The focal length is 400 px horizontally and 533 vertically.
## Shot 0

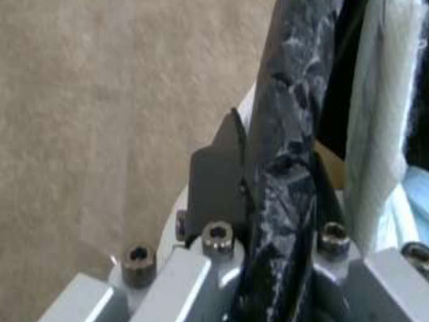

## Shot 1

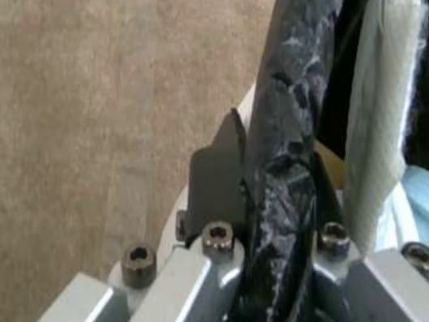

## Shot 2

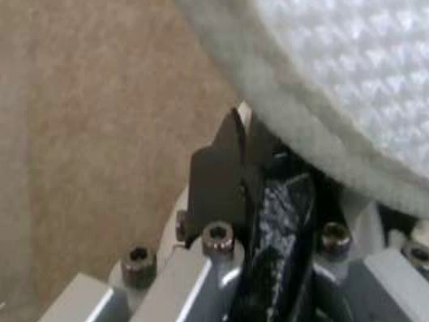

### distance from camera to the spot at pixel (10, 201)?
0.453 metres.

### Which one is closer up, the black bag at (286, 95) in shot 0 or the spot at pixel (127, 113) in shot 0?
The black bag at (286, 95) in shot 0.

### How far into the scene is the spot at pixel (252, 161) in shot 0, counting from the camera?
0.109 metres.

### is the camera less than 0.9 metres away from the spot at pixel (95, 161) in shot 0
Yes.

